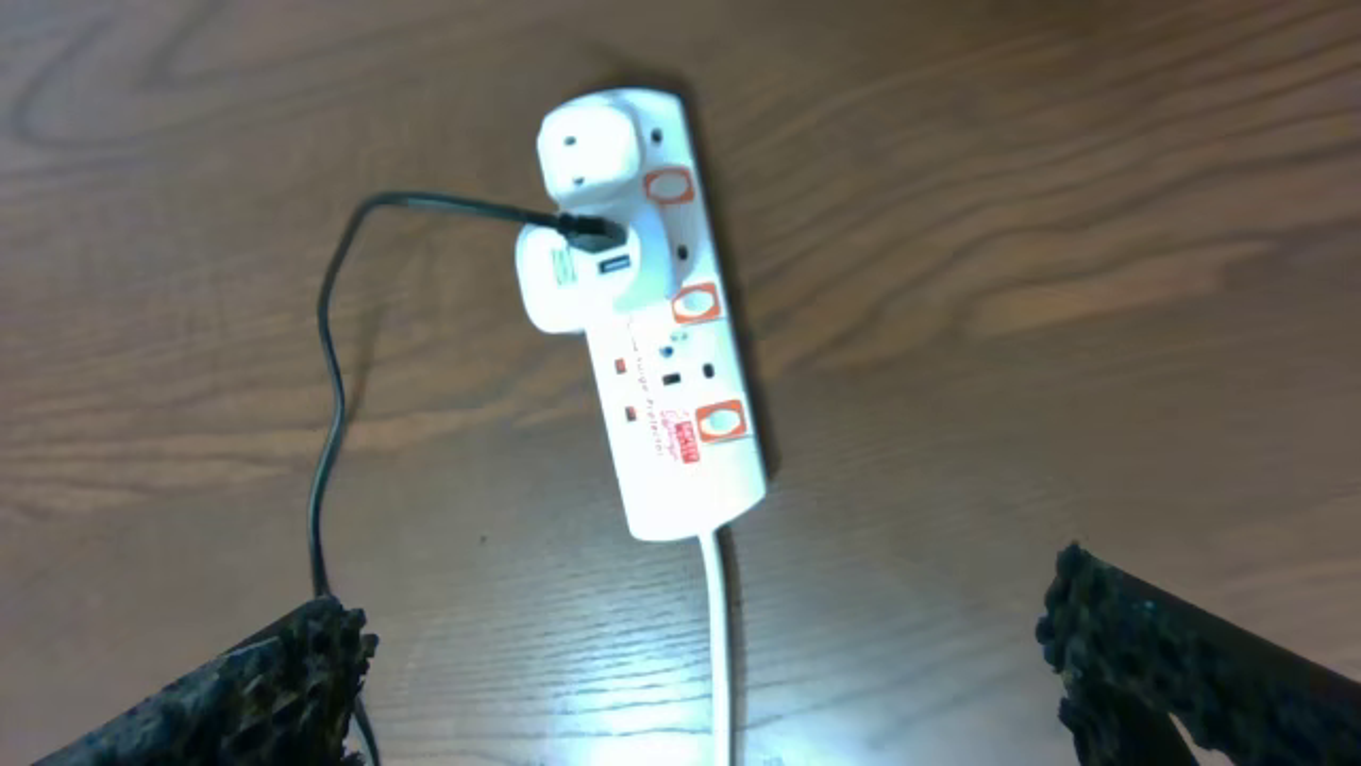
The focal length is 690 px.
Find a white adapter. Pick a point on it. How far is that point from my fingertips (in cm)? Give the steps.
Where the fingertips would meet: at (672, 633), depth: about 9.5 cm
White adapter: at (634, 294), depth: about 28.6 cm
Ahead = object depth - fingertip depth = 28.6 - 9.5 = 19.1 cm
Right of the fingertips: about -1.6 cm
Down from the fingertips: about -7.0 cm
Straight-line distance = sqrt(ahead^2 + right^2 + down^2) = sqrt(19.1^2 + (-1.6)^2 + (-7.0)^2) = 20.4 cm
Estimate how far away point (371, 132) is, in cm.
37.4
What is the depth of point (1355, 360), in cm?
27.8
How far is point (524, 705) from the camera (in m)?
0.361
